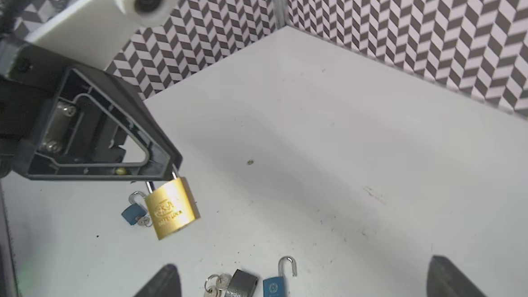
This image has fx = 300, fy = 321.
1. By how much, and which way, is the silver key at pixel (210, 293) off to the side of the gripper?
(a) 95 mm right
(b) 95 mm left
b
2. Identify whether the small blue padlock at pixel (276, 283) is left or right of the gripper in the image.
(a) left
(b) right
a
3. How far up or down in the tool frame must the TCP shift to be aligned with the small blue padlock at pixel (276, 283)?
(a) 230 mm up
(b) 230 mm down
b
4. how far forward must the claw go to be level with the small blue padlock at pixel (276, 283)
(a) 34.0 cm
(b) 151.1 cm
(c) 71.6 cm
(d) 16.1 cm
d
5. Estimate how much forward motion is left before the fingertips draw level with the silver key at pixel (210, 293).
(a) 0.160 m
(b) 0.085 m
a
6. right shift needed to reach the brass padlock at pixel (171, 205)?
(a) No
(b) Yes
a
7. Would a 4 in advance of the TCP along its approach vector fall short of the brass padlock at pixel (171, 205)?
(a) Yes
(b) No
b
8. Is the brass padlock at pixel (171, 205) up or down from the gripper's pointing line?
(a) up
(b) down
b
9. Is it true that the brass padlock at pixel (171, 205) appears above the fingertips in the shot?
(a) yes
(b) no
a
